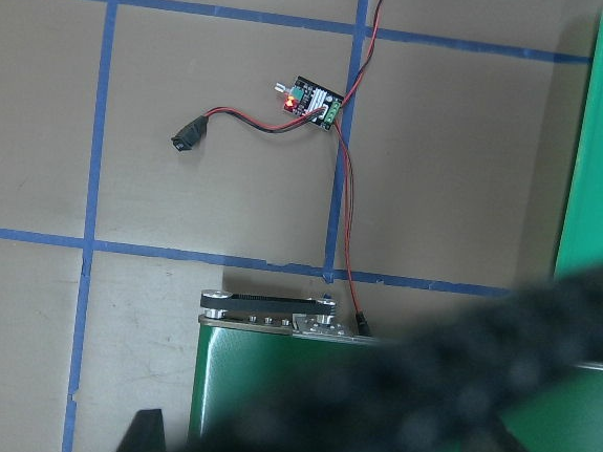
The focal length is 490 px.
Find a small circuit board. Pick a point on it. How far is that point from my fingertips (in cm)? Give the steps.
Where the fingertips would meet: at (308, 417), depth ≈ 16.0 cm
Small circuit board: at (305, 97), depth ≈ 46.5 cm
Ahead = object depth - fingertip depth = 46.5 - 16.0 = 30.5 cm
Right of the fingertips ≈ 2.1 cm
Down from the fingertips ≈ -19.7 cm
Straight-line distance = √(ahead² + right² + down²) = √(30.5² + 2.1² + (-19.7)²) = 36.4 cm
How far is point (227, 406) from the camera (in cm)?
41.6
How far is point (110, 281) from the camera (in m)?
0.48
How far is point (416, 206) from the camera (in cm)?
48.1
